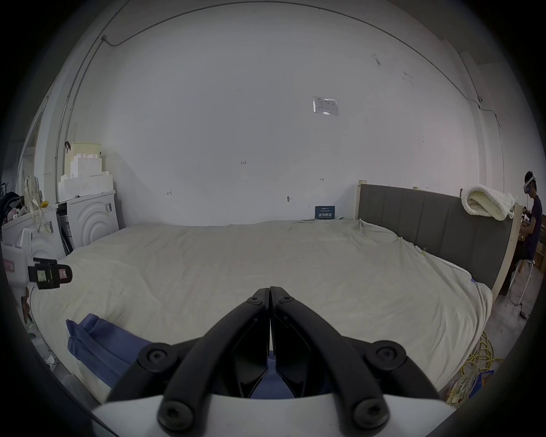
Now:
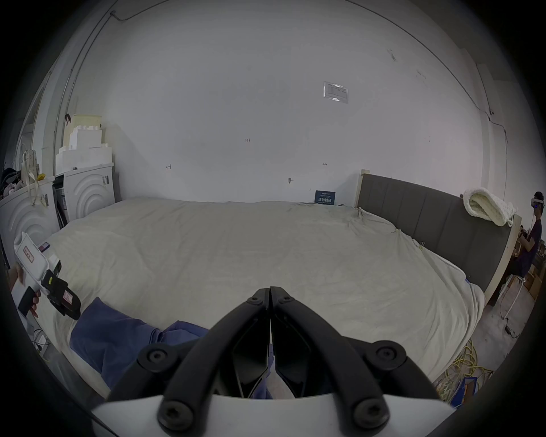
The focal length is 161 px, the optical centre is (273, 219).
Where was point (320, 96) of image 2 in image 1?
[310, 112]
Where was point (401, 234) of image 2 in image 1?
[403, 241]
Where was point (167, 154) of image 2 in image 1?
[166, 181]
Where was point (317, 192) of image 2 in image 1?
[317, 208]
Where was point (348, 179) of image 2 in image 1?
[346, 191]
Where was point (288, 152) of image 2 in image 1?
[284, 171]
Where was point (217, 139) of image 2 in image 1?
[214, 164]
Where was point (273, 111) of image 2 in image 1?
[266, 132]
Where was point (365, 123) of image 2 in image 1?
[357, 133]
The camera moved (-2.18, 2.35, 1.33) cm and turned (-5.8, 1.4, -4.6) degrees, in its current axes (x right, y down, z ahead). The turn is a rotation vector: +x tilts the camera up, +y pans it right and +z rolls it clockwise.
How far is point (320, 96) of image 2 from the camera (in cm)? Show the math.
Same point in image 1: (310, 112)
Lens distortion: too large to triangulate
Depth: about 100.6 cm
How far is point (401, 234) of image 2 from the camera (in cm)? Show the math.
Same point in image 1: (403, 241)
Lens distortion: too large to triangulate
Depth: about 66.1 cm
